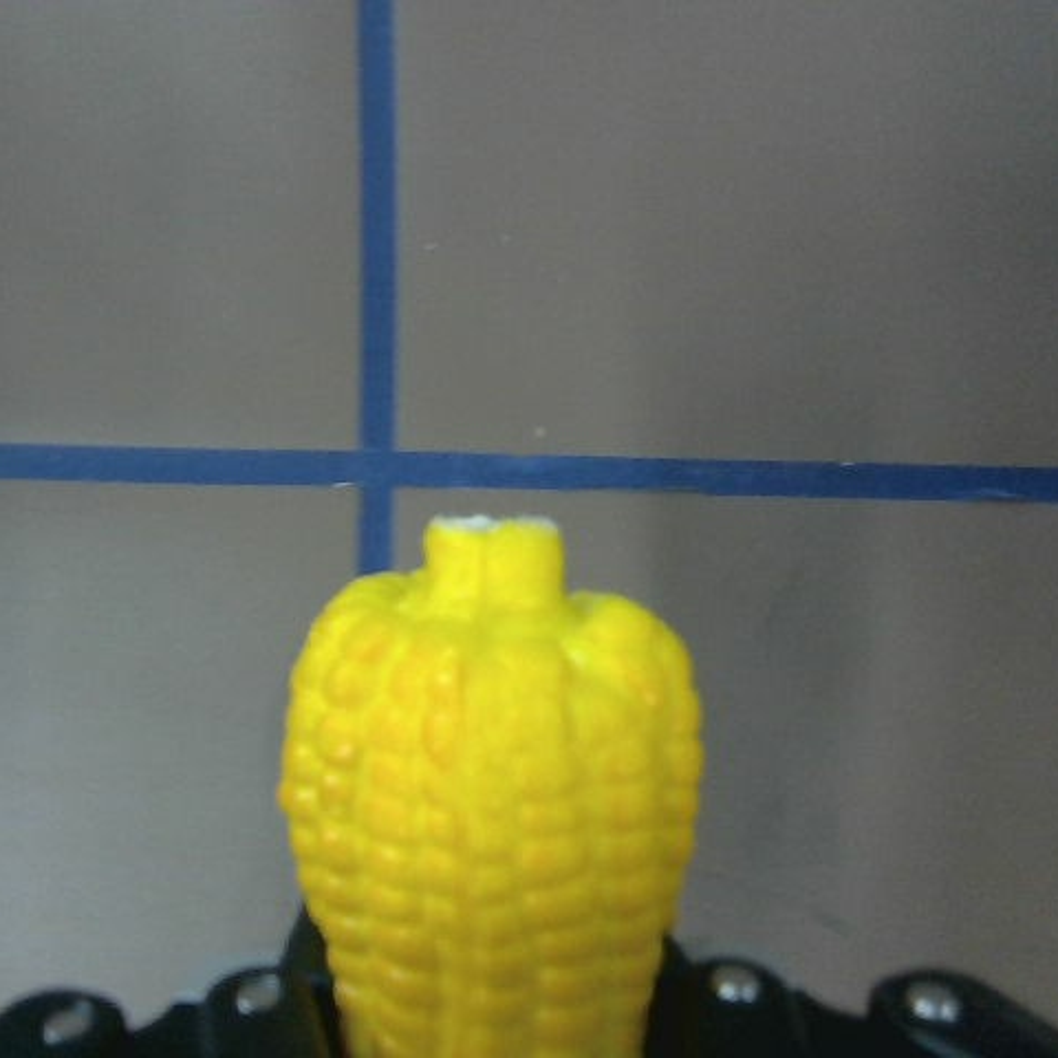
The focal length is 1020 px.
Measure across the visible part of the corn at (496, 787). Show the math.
True span: about 4.8 cm
Edge pixels: (281, 787), (695, 787)
Span in pixels = 695 - 281 = 414 px
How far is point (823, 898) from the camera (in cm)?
28.2
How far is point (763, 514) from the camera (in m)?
0.277
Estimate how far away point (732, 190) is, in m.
0.272
